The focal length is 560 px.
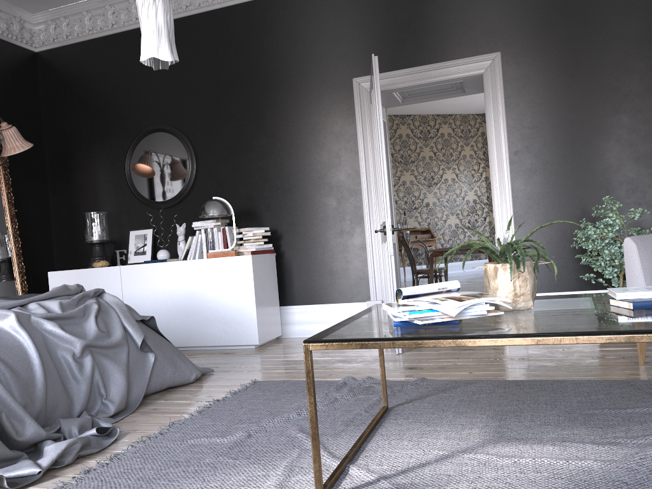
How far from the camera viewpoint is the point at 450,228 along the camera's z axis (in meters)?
13.6

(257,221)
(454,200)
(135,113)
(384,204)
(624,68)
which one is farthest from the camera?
(454,200)

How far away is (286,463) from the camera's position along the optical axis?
231 cm

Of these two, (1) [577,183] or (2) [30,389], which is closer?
(2) [30,389]

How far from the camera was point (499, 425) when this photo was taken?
258 cm

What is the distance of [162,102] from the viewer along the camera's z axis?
625 cm

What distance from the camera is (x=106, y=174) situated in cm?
652

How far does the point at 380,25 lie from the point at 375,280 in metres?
2.47

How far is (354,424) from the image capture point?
2771 millimetres

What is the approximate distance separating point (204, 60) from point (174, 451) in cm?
463

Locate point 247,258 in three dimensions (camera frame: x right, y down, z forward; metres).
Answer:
(-0.73, 0.03, 5.27)

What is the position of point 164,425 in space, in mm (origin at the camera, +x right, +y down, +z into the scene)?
(-872, 914, 3050)

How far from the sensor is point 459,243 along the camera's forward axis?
1366 centimetres

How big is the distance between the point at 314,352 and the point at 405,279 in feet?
28.1

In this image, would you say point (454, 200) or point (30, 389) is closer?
point (30, 389)

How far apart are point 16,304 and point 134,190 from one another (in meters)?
3.18

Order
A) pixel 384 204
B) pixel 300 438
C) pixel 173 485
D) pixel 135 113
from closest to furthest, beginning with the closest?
pixel 173 485 → pixel 300 438 → pixel 384 204 → pixel 135 113

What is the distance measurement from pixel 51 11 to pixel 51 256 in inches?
112

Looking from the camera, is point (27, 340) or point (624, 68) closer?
point (27, 340)

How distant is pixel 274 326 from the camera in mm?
5627

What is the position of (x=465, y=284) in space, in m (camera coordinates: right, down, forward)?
(2.65, 0.55, 10.72)

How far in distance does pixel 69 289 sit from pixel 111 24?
3803 millimetres

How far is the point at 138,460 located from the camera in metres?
2.51
